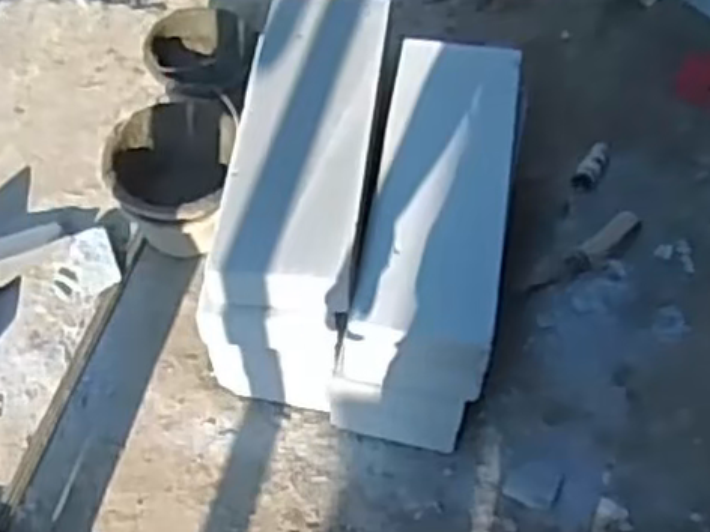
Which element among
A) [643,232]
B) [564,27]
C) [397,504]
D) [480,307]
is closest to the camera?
[480,307]

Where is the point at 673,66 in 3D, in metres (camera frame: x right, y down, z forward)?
(0.626, -0.394, 2.068)

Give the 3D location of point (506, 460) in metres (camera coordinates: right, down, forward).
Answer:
(0.230, 0.297, 1.575)

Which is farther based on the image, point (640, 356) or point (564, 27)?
point (564, 27)

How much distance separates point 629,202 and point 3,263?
3.629 feet

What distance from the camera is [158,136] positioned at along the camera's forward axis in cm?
180.1

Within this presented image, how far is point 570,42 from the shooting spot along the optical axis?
207.9cm

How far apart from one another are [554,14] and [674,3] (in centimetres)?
23.5

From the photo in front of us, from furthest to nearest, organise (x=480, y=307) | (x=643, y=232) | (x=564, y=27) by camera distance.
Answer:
(x=564, y=27) → (x=643, y=232) → (x=480, y=307)

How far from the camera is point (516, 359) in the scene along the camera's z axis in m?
1.670

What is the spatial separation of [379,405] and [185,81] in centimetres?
71.5

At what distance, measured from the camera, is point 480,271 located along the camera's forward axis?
1.424 metres

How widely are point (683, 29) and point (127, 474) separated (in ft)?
4.610

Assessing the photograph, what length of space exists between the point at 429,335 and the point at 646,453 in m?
0.433

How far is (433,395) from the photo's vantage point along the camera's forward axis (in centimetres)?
147.0

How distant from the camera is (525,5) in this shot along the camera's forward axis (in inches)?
85.99

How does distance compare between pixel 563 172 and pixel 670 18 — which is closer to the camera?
pixel 563 172

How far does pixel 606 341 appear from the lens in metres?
1.690

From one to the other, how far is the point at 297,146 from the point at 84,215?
551mm

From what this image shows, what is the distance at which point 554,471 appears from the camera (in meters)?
1.554

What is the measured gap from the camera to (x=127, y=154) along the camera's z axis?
181.2 cm

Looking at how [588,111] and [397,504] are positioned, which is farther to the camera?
[588,111]

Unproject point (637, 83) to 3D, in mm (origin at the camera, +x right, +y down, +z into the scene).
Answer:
(547, -355, 2032)
